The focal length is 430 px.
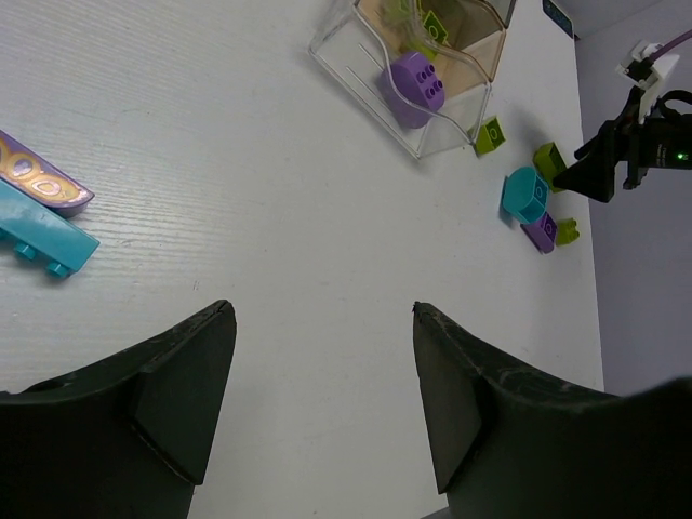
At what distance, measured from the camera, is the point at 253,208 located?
310mm

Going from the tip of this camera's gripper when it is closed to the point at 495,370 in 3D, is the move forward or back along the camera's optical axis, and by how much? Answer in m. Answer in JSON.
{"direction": "back", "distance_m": 0.064}

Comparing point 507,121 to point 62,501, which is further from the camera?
point 507,121

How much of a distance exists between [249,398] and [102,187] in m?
0.165

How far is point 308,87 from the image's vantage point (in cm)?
35.4

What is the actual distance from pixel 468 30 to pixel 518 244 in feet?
0.849

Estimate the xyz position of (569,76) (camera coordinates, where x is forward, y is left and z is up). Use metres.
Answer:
(0.704, -0.387, 0.314)

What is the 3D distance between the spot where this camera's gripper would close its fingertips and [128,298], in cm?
15.8

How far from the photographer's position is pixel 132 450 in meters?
0.076

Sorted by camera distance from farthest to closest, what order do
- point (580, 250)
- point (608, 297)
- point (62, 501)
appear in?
point (608, 297) > point (580, 250) > point (62, 501)

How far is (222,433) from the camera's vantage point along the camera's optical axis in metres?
0.279

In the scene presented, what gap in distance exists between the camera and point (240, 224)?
0.303 meters

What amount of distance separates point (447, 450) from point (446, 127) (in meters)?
0.374

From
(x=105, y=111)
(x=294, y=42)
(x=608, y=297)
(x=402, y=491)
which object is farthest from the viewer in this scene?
(x=608, y=297)

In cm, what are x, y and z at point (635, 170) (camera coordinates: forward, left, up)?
(49.7, -35.2, 11.1)

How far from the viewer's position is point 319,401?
0.329 metres

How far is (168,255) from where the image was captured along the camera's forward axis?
0.269 m

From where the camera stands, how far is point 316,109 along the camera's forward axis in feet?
1.169

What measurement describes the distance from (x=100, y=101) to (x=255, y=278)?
0.483 ft

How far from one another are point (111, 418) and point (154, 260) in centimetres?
21.1

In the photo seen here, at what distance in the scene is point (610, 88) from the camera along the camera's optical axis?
2.420 feet

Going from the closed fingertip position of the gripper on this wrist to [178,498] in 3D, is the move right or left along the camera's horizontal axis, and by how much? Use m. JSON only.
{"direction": "left", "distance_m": 0.032}

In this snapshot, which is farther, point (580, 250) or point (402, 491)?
point (580, 250)

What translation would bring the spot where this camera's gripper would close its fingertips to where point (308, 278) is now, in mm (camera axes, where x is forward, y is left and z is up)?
(185, 18, 5)

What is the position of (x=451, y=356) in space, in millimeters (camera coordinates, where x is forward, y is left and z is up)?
(97, -26, -21)

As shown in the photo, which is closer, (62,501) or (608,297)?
(62,501)

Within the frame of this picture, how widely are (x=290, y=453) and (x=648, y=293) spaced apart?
0.641 m
